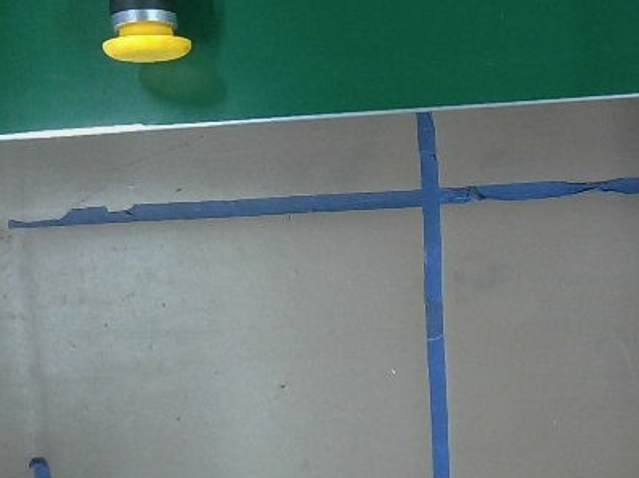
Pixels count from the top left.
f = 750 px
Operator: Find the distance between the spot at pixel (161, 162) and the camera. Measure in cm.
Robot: About 44.2 cm.
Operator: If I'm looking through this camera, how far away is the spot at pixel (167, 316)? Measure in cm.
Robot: About 45.4 cm.
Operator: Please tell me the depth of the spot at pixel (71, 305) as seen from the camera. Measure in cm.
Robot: About 45.8 cm.
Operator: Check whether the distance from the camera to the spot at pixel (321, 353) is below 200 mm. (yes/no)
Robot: No.
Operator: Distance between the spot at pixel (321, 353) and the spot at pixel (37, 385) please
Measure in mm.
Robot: About 176 mm.
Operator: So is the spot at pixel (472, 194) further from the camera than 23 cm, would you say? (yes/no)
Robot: Yes.
